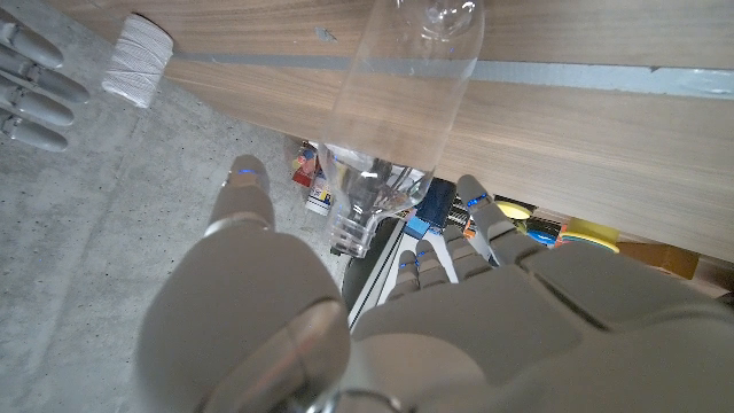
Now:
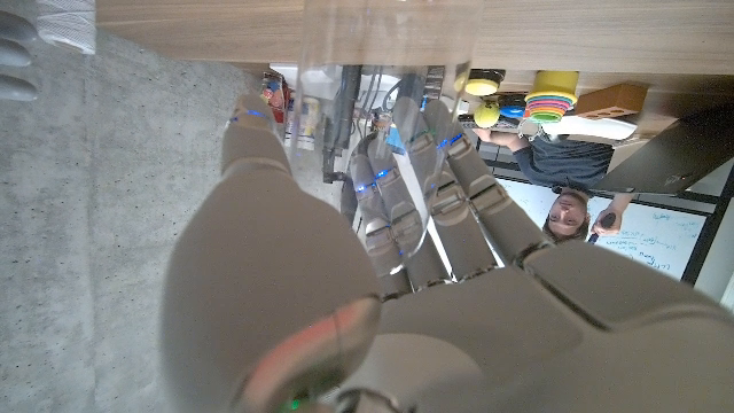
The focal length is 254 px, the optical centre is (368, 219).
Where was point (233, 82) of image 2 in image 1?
[273, 143]
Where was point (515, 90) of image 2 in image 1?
[546, 218]
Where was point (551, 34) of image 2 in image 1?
[606, 198]
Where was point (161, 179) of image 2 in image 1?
[175, 216]
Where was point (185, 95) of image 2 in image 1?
[225, 146]
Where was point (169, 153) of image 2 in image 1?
[192, 193]
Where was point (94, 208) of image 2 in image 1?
[98, 232]
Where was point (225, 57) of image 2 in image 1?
[270, 126]
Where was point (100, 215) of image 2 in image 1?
[101, 239]
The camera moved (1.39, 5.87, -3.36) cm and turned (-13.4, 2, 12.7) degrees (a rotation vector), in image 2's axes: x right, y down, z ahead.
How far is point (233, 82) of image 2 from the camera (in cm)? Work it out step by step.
In image 1: (273, 143)
Lens distortion: small, but non-square pixels can throw off triangulation
Depth by eye ≈ 89.2 cm
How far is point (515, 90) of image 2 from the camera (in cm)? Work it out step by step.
In image 1: (546, 218)
Lens distortion: small, but non-square pixels can throw off triangulation
Depth by eye ≈ 59.7 cm
